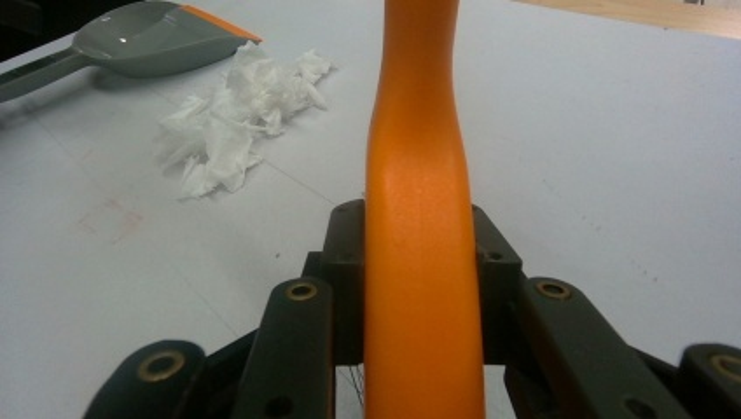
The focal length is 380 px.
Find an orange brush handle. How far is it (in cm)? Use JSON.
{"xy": [423, 322], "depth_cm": 6.9}
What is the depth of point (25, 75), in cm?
35.7
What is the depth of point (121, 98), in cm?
36.3
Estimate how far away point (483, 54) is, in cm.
32.8
